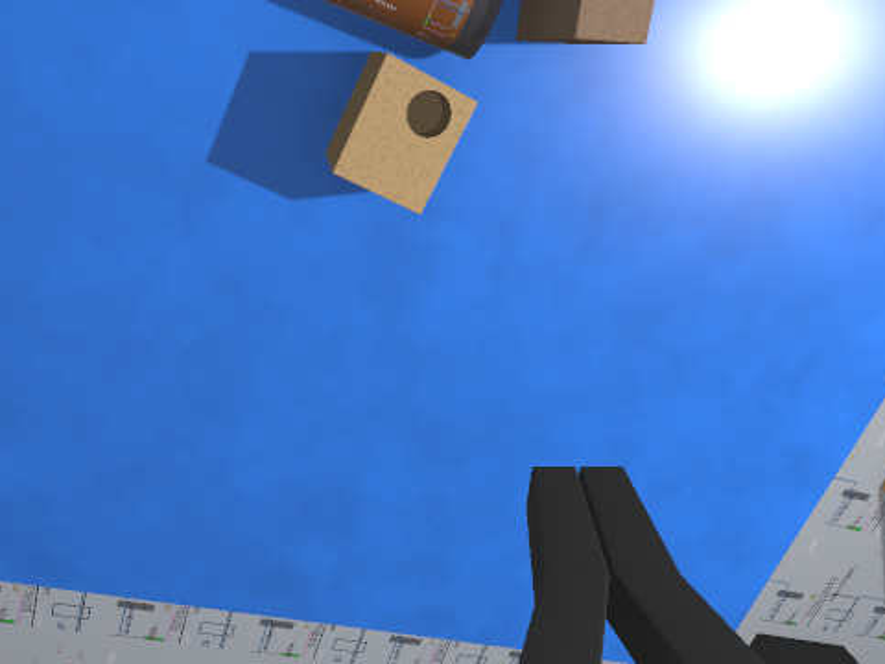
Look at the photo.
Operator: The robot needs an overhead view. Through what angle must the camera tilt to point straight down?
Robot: 26°
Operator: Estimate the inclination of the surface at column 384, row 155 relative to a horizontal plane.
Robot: 0°
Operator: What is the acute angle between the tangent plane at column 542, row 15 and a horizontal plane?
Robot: 90°
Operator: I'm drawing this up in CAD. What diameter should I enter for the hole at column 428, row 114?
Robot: 1.0 inches
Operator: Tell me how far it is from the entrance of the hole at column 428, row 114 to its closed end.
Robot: 0.9 inches
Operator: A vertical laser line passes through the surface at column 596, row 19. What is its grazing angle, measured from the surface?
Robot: 90°
